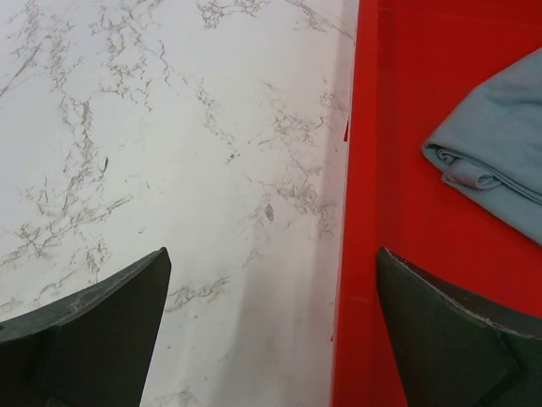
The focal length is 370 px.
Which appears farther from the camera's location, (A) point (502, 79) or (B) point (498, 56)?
(B) point (498, 56)

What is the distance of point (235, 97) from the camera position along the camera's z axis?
312 millimetres

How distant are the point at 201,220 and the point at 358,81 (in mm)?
130

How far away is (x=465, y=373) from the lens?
0.079m

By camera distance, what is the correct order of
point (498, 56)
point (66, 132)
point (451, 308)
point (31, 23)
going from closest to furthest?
point (451, 308) → point (66, 132) → point (498, 56) → point (31, 23)

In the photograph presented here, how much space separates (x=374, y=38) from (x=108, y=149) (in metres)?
0.202

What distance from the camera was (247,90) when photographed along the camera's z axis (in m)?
0.317

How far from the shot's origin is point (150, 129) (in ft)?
0.950

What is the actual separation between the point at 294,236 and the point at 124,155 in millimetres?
140

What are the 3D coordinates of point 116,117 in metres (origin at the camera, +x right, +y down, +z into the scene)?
(-0.124, -0.069, 0.297)

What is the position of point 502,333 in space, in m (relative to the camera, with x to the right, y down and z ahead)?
(0.043, 0.024, 0.067)

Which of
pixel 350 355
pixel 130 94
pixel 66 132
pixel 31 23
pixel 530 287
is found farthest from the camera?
pixel 31 23

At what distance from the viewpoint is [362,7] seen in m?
0.250

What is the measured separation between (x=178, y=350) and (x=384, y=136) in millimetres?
211

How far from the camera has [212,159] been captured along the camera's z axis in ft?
0.899

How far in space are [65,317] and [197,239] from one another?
0.505 feet

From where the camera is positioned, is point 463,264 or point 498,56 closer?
point 463,264

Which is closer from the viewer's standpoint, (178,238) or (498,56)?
(178,238)

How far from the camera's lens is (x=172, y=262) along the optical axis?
0.228 m

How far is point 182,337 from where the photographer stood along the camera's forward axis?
0.203 metres

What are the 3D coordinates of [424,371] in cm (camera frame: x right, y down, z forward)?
(4.3, 4.7, 10.1)

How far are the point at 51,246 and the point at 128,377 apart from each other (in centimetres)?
16.0

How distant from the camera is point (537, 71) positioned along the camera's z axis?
0.292 m
